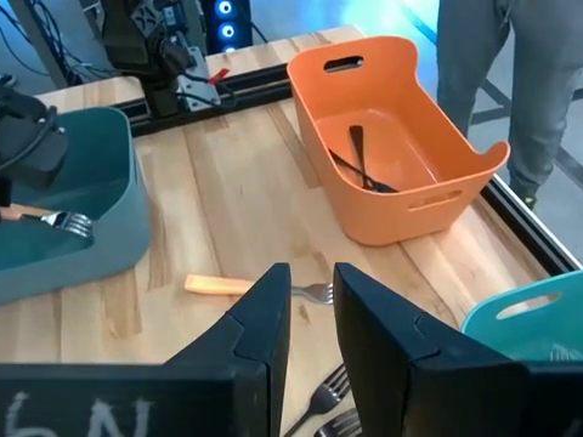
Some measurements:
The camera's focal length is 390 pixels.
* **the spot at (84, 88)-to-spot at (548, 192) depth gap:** 89.6 centimeters.
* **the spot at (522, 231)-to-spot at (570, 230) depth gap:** 102.1 centimeters.
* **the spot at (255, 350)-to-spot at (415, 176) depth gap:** 47.7 centimeters.
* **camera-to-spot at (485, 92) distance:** 201.1 centimeters.
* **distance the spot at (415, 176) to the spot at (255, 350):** 51.4 centimeters.
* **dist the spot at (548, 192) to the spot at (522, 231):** 137.0 centimeters.
